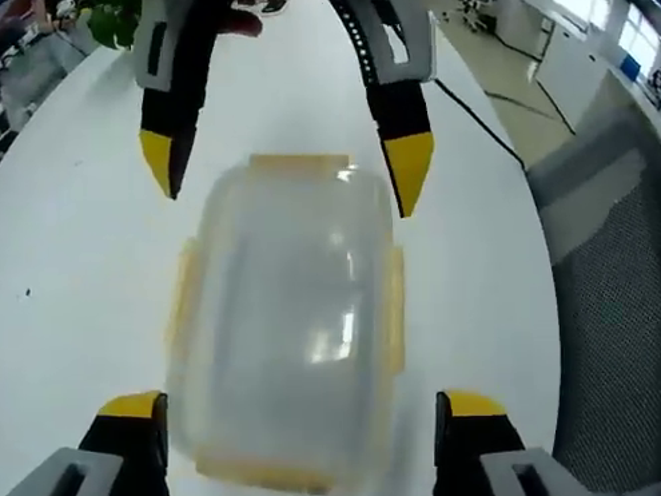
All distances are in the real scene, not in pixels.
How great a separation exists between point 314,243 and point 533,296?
0.195 metres

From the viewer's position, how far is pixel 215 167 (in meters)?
0.264

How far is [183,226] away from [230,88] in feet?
0.749

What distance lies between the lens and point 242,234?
0.228 m

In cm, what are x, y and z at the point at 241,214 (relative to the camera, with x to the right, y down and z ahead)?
(-7.7, -3.0, 23.7)

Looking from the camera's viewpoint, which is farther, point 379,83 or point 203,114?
point 203,114

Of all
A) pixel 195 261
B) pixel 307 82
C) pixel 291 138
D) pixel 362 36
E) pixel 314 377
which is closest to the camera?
pixel 362 36

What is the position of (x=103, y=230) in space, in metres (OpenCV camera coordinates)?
(-0.249, -0.023, 0.239)

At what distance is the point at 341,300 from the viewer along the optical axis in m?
0.202

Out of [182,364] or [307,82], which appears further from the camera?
[307,82]

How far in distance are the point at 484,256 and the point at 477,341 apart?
0.236ft

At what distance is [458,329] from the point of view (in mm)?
189

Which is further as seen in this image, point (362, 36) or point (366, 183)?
point (366, 183)

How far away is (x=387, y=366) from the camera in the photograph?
0.592 feet

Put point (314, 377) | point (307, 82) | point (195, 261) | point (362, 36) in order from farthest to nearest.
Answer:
point (307, 82) > point (195, 261) > point (314, 377) > point (362, 36)

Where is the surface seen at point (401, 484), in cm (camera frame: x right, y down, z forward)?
(5.3, 16.3, 14.2)

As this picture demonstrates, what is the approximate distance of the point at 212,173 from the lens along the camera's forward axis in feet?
0.854

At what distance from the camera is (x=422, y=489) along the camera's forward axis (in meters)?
0.138

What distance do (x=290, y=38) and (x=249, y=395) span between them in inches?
21.55

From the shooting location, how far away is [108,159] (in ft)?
0.956

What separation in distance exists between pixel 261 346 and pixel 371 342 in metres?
0.078

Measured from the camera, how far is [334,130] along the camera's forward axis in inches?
11.11

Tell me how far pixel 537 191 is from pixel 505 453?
0.312 metres
